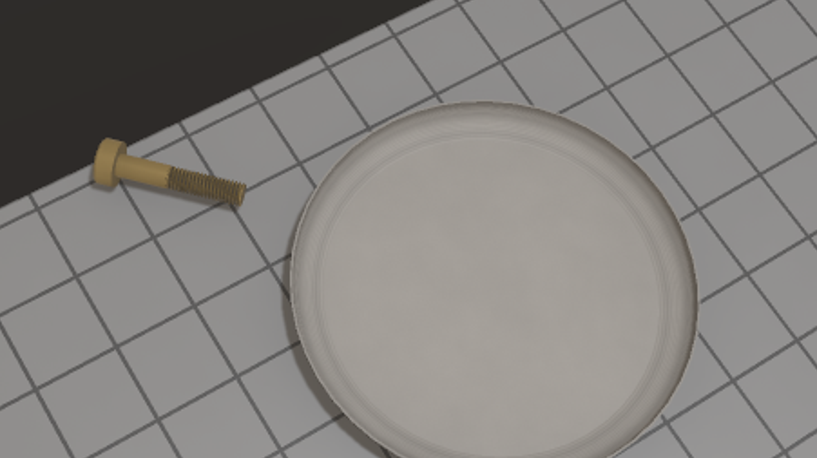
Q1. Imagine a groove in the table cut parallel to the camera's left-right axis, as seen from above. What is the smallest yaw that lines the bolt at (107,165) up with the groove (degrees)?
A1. 13

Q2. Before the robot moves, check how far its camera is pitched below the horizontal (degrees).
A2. 65

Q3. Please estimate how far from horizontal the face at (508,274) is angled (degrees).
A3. 0

